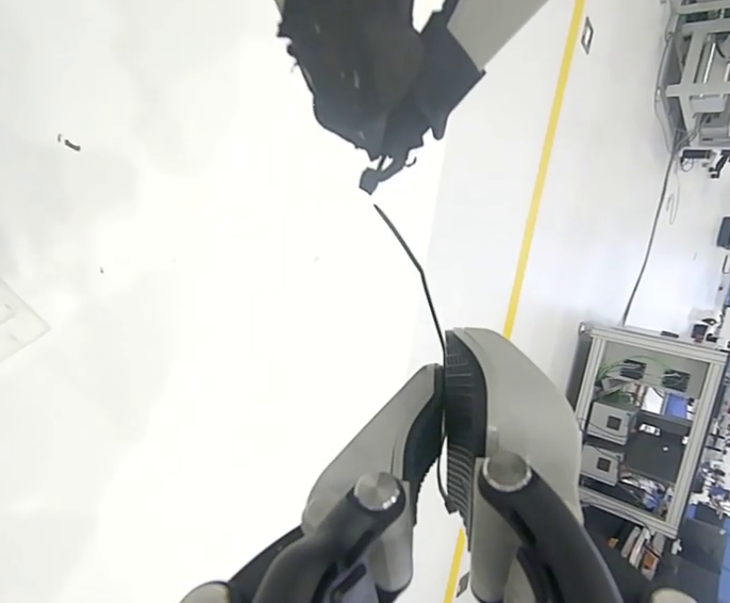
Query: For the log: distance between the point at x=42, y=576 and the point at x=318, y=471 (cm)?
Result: 25 cm
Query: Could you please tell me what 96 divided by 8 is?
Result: 96 divided by 8 is 12.
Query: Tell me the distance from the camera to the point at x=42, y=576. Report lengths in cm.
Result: 35 cm
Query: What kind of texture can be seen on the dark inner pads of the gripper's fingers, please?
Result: Fine parallel ridges
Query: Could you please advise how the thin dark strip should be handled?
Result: Hold it gently but firmly between the fingertips, and avoid bending it any further.
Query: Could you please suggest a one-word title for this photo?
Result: Robotics
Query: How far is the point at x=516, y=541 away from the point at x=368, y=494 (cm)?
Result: 3 cm
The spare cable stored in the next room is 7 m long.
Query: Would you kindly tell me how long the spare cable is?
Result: The spare cable is 7 m long.
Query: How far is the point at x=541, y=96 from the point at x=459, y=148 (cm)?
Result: 67 cm
